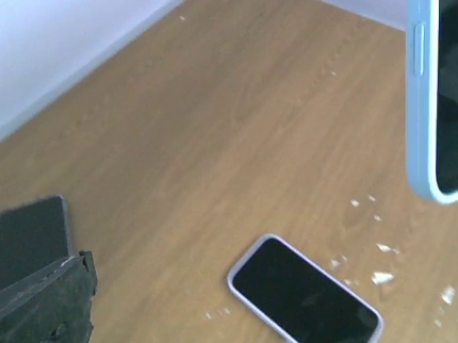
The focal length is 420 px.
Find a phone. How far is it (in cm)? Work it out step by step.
Pixel: (314, 311)
Edges: (282, 336), (330, 276)
Size in pixels = √((330 − 282)² + (336 − 276)²) = 77 px
True size ≈ 7.6 cm
Distance = focal length × true size ÷ size in pixels = 420 × 7.6 ÷ 77 = 41.5 cm
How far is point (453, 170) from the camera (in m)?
0.150
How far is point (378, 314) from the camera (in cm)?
41.1
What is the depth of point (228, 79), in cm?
62.5
